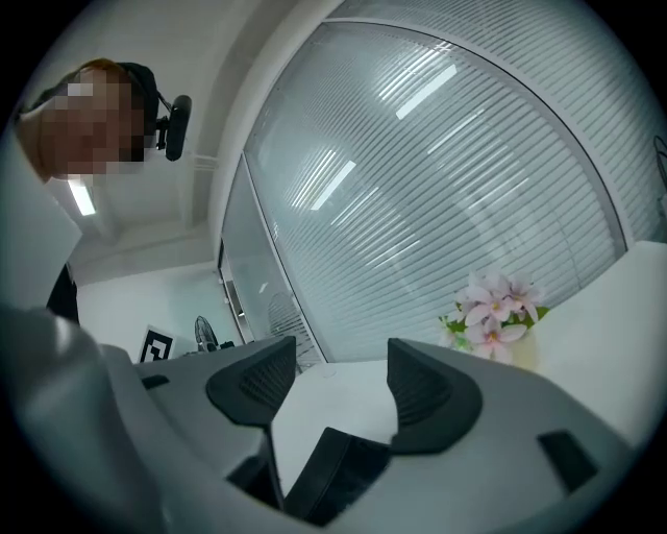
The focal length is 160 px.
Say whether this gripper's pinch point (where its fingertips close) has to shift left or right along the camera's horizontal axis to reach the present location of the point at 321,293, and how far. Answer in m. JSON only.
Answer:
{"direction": "left", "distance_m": 0.050}

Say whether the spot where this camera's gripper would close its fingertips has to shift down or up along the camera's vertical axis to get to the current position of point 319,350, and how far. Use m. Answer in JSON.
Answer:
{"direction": "down", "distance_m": 0.355}

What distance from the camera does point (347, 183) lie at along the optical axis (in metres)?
0.48

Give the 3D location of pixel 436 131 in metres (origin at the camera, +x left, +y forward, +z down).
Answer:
(-0.253, 0.284, -0.332)

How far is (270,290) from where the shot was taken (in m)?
0.92

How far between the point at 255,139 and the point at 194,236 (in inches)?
93.34

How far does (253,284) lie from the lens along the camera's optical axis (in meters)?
1.10

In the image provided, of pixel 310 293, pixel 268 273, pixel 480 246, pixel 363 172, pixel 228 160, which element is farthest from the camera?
pixel 228 160

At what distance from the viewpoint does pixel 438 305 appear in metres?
0.36

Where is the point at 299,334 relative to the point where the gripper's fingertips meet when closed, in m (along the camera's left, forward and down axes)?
(0.181, 0.675, 0.318)

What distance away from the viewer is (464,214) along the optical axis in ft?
0.97

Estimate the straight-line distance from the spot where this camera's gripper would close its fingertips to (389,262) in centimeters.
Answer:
37.5

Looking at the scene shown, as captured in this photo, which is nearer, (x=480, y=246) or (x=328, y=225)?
(x=480, y=246)

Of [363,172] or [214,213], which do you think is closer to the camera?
[363,172]

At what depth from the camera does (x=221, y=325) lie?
6.420ft

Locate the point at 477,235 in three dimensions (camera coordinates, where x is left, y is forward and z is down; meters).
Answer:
(-0.324, 0.282, -0.066)

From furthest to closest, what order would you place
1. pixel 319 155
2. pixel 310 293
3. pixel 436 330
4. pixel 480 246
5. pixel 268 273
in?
pixel 268 273 > pixel 310 293 > pixel 319 155 > pixel 436 330 > pixel 480 246

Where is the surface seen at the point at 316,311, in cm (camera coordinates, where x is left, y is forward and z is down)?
(8.5, 68.5, 21.1)

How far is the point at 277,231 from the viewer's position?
2.546 feet

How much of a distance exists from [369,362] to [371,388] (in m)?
0.14

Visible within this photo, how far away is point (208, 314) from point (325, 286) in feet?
7.69

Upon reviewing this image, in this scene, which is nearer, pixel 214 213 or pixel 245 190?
pixel 245 190

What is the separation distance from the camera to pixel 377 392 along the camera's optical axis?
319 millimetres

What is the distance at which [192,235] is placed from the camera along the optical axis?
2186 mm

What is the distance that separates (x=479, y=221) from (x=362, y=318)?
0.45 m

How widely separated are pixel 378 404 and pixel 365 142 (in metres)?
0.70

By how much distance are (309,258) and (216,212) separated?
1.95m
